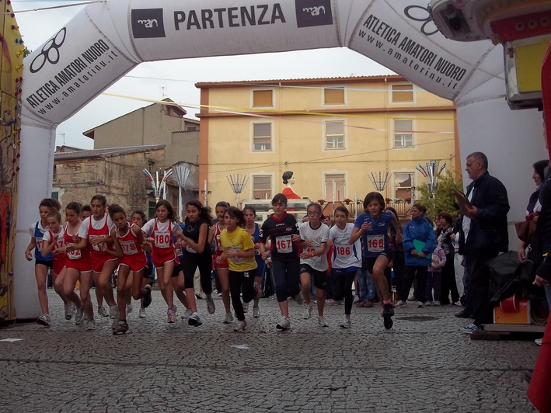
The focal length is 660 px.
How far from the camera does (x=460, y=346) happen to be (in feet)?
22.6

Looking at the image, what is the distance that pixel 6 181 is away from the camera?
929 cm

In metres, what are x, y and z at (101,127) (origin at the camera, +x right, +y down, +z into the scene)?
(-13.87, -6.28, 52.57)

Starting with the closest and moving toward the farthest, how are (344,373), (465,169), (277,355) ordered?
1. (344,373)
2. (277,355)
3. (465,169)

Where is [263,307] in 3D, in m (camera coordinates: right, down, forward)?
(-0.23, 2.00, 13.17)

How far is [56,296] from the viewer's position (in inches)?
649

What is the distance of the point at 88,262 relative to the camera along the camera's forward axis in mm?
9361

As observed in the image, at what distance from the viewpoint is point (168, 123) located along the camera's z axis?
4959 cm

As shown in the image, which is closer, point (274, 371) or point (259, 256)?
point (274, 371)

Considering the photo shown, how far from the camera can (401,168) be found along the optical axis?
39.7 m

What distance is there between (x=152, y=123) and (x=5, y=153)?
41.8 m

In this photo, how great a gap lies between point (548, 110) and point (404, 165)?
123 ft

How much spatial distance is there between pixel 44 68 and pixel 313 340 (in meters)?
5.59

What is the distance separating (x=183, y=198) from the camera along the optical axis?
46073mm

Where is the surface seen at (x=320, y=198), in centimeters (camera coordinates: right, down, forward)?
(273, -49, 4009)

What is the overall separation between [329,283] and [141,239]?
6633mm

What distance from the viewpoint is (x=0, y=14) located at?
363 inches

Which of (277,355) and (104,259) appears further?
(104,259)

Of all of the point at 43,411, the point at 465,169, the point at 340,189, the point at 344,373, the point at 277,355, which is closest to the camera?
the point at 43,411

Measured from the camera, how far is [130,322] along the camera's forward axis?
10021 mm

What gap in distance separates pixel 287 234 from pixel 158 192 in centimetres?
2998

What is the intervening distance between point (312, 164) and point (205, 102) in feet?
25.6

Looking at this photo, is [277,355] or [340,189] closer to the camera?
[277,355]
